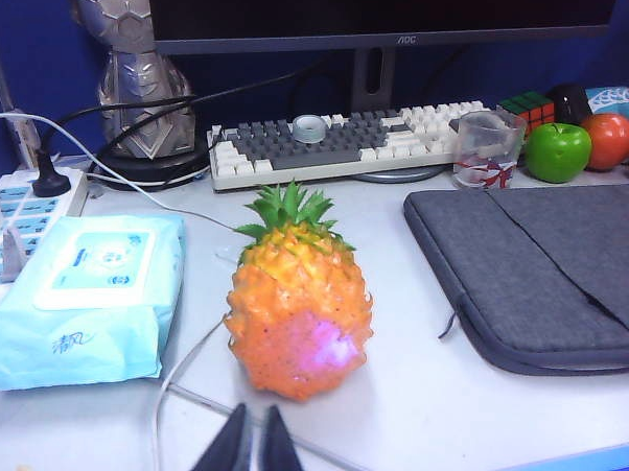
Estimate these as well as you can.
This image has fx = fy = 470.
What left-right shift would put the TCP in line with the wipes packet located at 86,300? 15.0 centimeters to the left
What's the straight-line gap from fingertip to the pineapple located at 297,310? 19.2 centimeters
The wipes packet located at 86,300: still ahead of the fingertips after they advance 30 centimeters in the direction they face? no
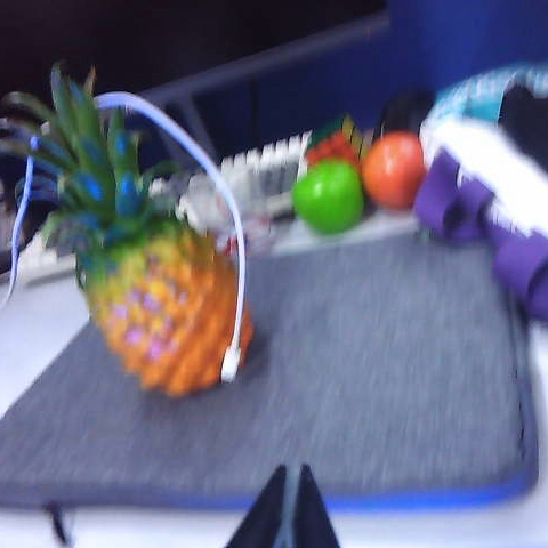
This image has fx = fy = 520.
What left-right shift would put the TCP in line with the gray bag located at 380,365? 3.1 centimeters to the right
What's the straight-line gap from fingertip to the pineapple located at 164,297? 27.1 centimeters
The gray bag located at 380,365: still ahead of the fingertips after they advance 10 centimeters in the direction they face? yes
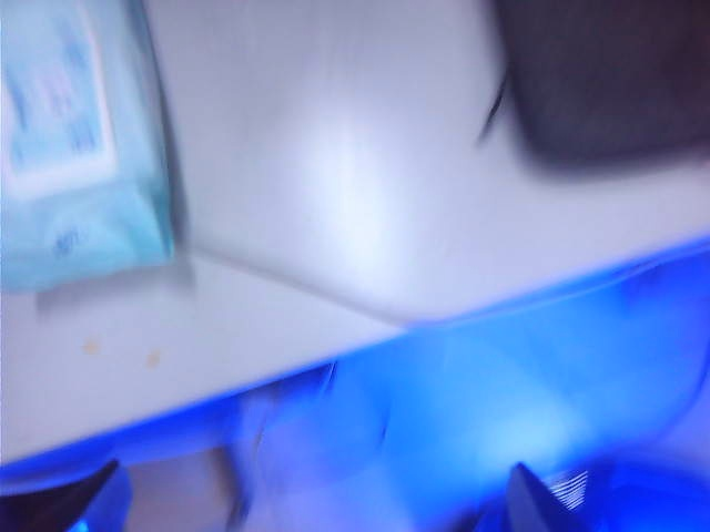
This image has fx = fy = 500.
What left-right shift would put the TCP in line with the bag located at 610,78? 16.1 centimeters to the right
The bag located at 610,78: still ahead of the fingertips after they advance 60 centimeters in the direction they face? no
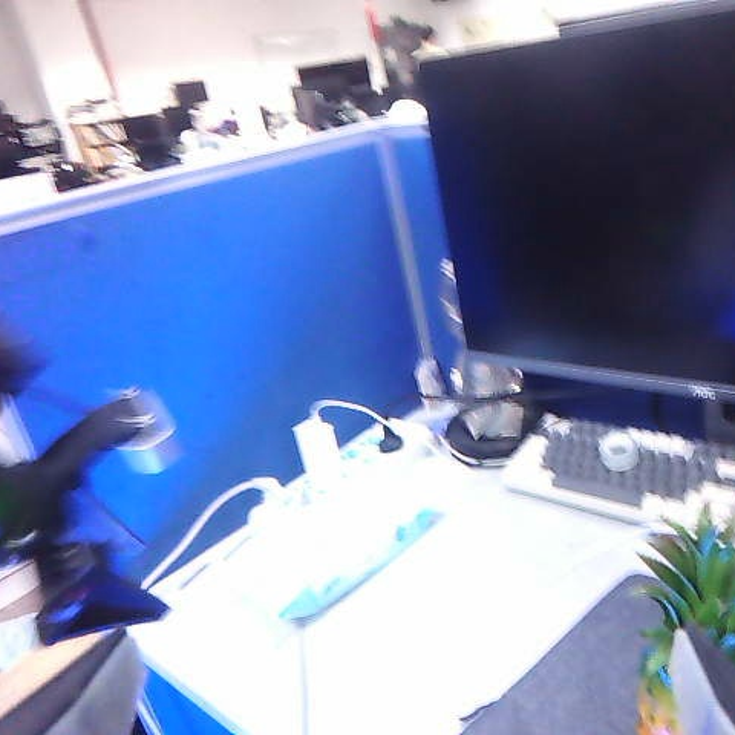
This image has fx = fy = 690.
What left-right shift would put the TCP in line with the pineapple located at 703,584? 15.3 centimeters to the right
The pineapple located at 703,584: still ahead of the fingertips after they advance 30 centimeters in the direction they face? no
